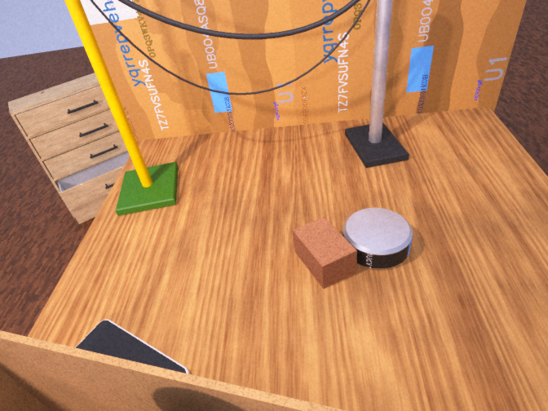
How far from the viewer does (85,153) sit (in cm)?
174.0

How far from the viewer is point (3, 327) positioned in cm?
141.0

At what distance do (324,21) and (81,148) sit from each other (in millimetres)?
1530

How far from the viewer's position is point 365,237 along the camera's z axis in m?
0.486

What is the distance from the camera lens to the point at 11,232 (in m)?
1.849

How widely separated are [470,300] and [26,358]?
444mm

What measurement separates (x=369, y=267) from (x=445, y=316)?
9.9 centimetres

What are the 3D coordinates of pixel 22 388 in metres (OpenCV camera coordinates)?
(-0.242, 0.177, 0.348)

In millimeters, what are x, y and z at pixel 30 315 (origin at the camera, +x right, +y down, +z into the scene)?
(-969, 441, 1439)

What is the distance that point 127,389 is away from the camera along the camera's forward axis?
0.875 ft

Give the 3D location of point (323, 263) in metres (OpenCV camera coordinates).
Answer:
(0.057, 0.068, 0.450)

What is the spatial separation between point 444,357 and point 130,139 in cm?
51.9

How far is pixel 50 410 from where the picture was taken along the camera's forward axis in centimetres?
38.3

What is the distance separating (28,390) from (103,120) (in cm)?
158.2

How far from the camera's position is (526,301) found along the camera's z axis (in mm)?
438

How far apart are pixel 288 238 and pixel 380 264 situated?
0.132 m

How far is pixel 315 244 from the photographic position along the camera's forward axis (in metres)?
0.474

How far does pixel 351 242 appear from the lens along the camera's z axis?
0.485m

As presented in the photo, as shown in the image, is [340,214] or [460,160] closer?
[340,214]
